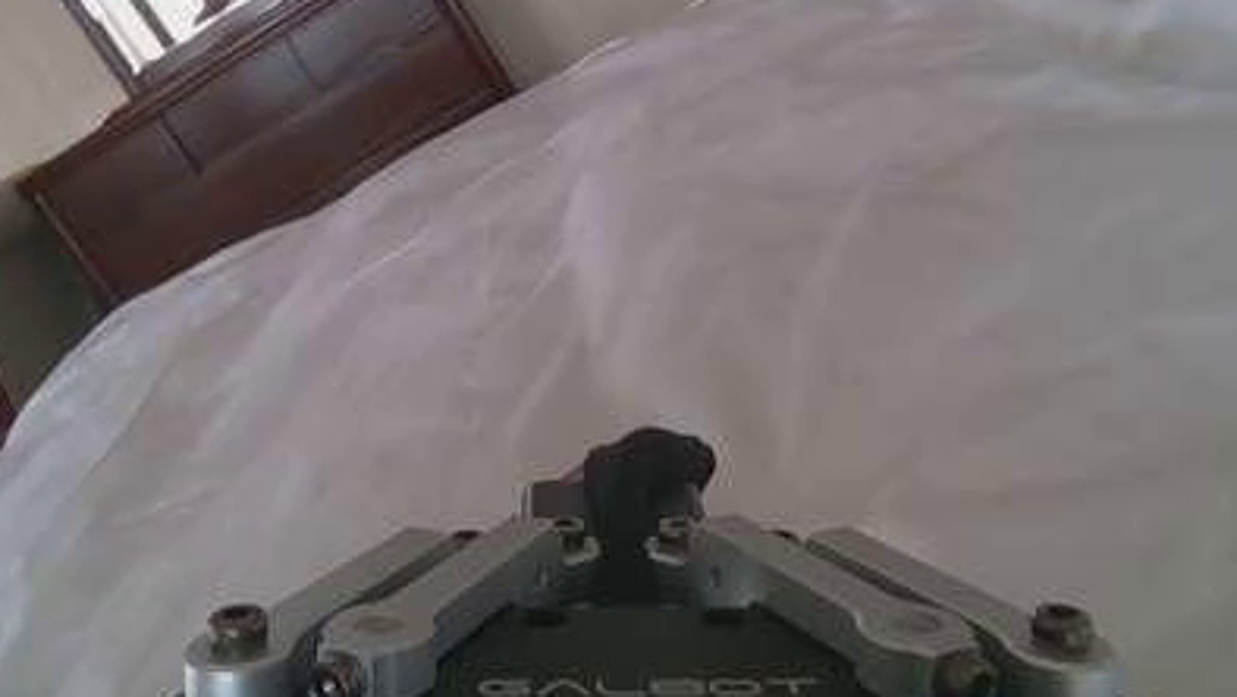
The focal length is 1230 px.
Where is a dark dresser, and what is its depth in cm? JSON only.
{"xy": [365, 61], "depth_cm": 294.2}
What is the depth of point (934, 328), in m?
0.43
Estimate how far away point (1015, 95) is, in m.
0.58
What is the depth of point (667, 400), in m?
0.49
